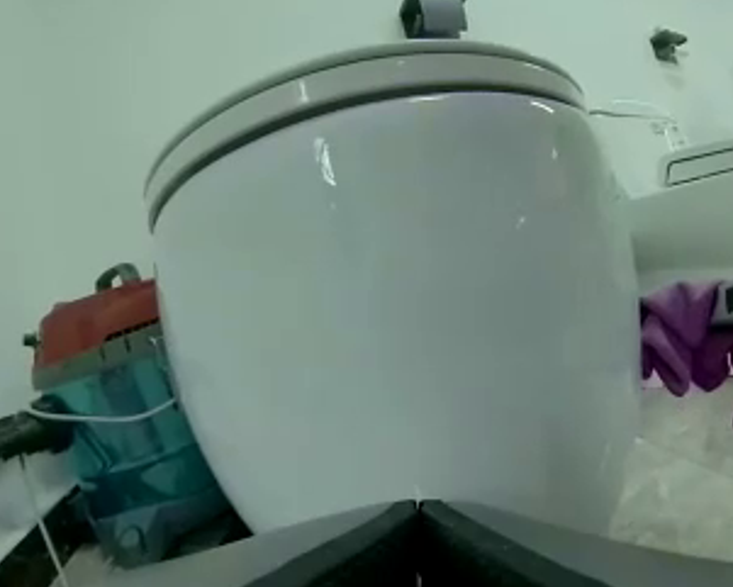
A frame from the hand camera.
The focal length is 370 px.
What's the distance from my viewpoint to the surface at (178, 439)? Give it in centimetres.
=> 51.9 centimetres.
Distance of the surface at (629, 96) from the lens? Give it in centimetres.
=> 114.0 centimetres.
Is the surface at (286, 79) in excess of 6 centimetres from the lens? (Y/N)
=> Y.
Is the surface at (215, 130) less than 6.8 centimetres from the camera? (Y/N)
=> N.
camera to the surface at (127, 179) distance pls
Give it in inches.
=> 34.1 inches.
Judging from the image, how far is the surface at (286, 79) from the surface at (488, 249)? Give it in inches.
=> 4.3 inches.
